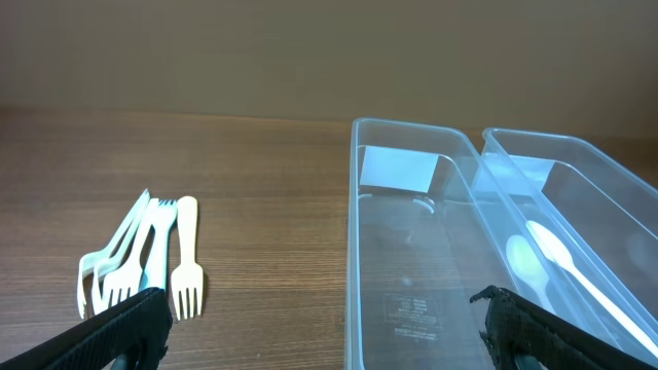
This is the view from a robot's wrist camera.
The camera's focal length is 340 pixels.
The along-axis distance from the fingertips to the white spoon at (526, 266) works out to 16.0 cm.
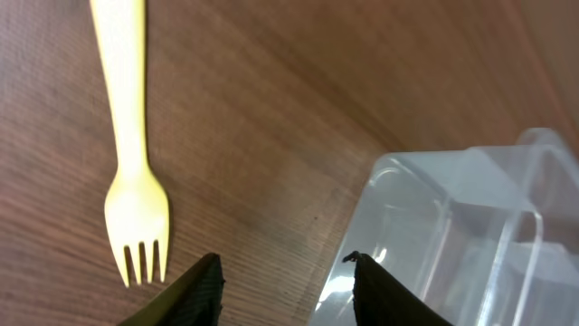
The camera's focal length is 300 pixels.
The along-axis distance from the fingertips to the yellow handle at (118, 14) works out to 7.6 cm.
